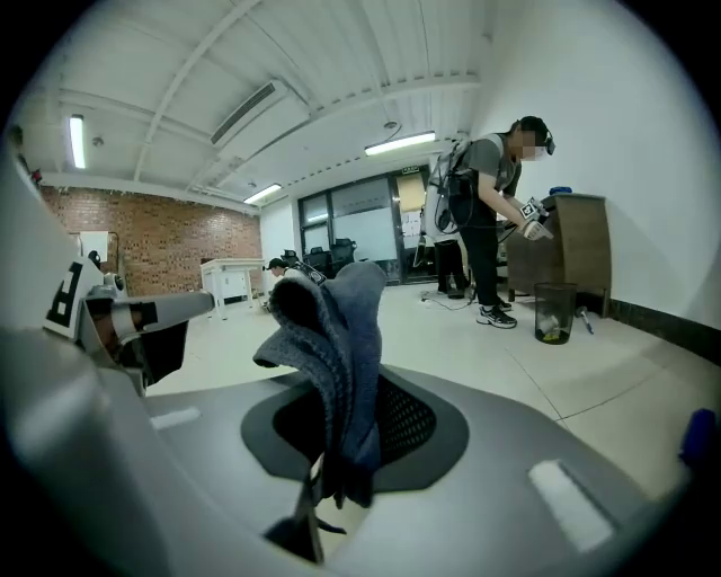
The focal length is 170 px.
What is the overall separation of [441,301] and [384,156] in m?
3.126

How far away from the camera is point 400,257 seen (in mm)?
3443

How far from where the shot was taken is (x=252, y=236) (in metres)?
4.199

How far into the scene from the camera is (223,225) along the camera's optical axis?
11.264ft

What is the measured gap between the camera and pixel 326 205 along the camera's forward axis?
3945 mm

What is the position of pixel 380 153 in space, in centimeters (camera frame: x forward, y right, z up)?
(299.1, 37.2, 266.7)

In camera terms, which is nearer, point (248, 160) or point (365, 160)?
point (248, 160)

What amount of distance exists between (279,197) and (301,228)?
3.571ft

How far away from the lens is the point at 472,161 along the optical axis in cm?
76.1

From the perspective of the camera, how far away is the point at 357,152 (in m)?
2.951

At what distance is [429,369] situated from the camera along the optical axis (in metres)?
0.599

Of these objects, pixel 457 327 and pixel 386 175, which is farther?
pixel 386 175

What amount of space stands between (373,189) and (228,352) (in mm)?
3818

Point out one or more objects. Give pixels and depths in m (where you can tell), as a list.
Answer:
- standing person (490, 213): 0.840 m
- waste bin (551, 311)

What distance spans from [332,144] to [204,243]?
3.502m

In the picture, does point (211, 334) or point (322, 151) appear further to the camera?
point (322, 151)

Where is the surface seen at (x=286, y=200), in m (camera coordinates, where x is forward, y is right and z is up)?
(4.022, -1.985, 2.212)

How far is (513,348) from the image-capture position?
58.3 cm
